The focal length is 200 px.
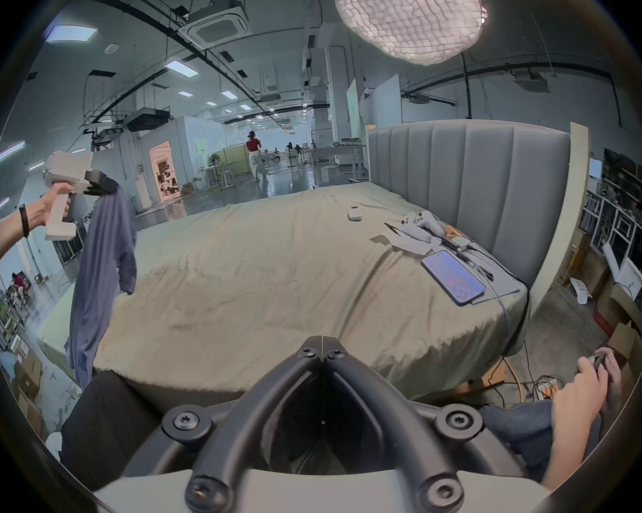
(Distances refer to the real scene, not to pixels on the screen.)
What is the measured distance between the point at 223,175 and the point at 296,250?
592.0 cm

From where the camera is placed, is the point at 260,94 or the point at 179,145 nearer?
the point at 179,145

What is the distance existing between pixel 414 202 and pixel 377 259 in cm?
46.8

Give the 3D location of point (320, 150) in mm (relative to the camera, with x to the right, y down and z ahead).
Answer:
(-19, -1731, 2948)

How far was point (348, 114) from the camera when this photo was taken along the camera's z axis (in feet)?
15.755

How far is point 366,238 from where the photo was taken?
0.573 m

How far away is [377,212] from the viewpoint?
733 mm

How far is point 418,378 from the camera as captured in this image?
25.8 cm

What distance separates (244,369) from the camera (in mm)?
257

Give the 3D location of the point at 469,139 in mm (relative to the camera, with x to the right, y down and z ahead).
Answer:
(416, -329, 390)

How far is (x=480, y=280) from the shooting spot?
336mm

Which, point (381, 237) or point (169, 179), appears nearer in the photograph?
point (381, 237)

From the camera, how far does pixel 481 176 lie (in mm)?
393

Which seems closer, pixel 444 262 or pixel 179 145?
pixel 444 262

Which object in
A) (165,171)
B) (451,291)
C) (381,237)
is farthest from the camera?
(165,171)

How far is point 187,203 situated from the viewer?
4456mm

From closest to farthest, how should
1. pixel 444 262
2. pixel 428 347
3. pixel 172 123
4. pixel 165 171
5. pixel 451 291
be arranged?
pixel 428 347 < pixel 451 291 < pixel 444 262 < pixel 172 123 < pixel 165 171

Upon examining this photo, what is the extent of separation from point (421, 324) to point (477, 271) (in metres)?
0.220

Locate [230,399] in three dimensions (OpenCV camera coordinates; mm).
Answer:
(-136, 214, 228)

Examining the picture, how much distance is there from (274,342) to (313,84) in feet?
25.942

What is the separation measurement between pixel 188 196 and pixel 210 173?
1.054 meters

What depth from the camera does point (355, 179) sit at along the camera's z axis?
3.644 m

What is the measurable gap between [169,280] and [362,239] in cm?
59.2
